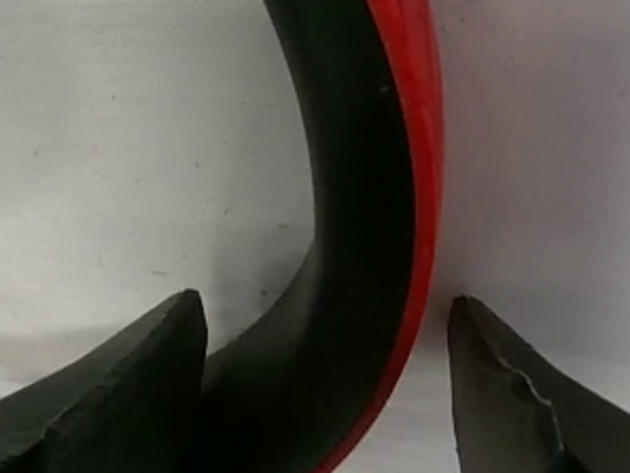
<question>Determine the distance from the spot at 393,348 to the spot at 266,215. I need it in cm. Digits only.</question>
<answer>3.8</answer>
<question>Along the viewing direction, how far away is the spot at 393,348 (cm)? Digits only.</question>
<answer>12.5</answer>
<question>Can you tell if the spot at 363,73 is closer to the camera than the spot at 266,215?</question>
<answer>yes</answer>
<question>If I'm looking through this camera, how far away is the spot at 312,302 (cm)? Digits only.</question>
<answer>13.1</answer>
